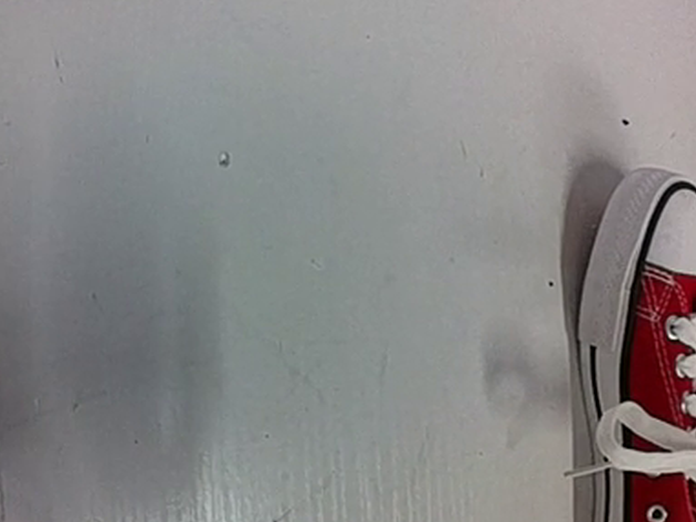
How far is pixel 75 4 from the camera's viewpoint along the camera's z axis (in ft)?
0.58

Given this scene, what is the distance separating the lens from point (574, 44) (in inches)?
11.77

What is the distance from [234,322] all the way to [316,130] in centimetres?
7.3

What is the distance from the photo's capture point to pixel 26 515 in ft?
0.49

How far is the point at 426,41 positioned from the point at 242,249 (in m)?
0.12

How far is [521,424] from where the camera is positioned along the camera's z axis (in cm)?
24.3

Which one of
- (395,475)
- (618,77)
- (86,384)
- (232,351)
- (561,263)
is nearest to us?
(86,384)

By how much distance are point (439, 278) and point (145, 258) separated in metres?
0.11

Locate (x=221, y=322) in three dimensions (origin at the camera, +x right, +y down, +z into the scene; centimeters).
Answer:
(-3.9, 1.9, 18.7)

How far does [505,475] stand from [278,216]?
0.450ft

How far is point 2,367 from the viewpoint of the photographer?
153 mm

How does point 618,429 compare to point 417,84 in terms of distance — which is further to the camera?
point 417,84

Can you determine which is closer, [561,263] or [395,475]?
[395,475]

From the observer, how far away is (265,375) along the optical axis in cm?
19.2

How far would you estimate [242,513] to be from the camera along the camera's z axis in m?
0.18

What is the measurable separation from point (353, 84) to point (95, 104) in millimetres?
94

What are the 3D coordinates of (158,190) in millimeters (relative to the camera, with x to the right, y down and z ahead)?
(-58, -22, 183)

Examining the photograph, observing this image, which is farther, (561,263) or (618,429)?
(561,263)

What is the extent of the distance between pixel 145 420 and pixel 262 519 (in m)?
0.05

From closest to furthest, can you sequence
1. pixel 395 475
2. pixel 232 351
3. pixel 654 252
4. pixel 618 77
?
pixel 232 351 → pixel 395 475 → pixel 654 252 → pixel 618 77

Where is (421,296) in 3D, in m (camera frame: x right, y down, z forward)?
(0.027, 0.013, 0.226)

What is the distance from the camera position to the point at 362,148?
0.22 m

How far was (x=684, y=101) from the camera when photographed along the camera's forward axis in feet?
1.16
